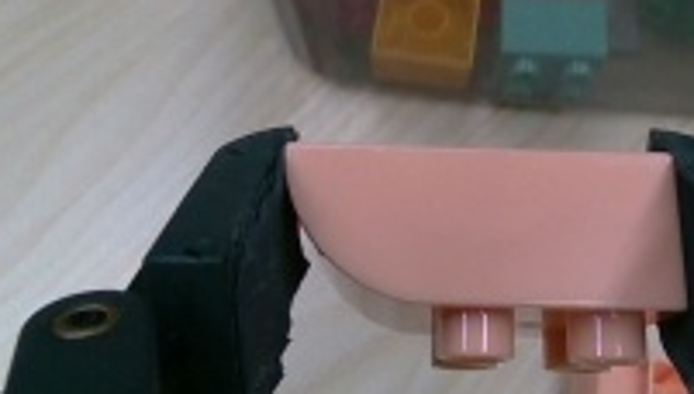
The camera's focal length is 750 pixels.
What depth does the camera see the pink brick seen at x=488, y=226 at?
Around 84 mm

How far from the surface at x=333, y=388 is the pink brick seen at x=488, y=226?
Around 141 mm

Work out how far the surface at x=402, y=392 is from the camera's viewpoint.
Around 212 mm

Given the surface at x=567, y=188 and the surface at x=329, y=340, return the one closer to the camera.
The surface at x=567, y=188

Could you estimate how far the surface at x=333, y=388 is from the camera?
Around 214 mm

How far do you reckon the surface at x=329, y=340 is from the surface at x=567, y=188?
Around 146 mm

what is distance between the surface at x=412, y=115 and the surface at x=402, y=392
Around 90 mm

